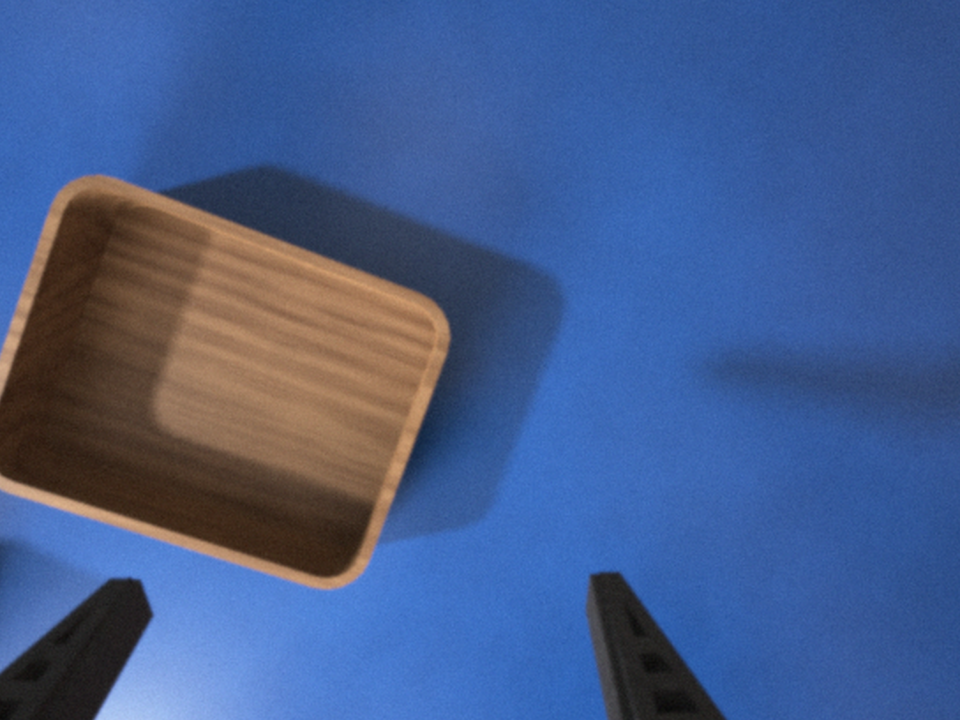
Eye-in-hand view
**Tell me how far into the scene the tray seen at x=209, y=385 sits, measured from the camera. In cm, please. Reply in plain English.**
Relative to the camera, the tray seen at x=209, y=385 sits at a depth of 23.2cm.

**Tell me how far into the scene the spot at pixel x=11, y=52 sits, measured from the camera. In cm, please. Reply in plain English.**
Relative to the camera, the spot at pixel x=11, y=52 sits at a depth of 21.9cm.

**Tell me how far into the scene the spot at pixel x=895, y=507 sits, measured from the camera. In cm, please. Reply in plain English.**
Relative to the camera, the spot at pixel x=895, y=507 sits at a depth of 26.7cm.

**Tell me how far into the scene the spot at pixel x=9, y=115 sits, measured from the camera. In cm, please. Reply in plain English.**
Relative to the camera, the spot at pixel x=9, y=115 sits at a depth of 22.0cm.

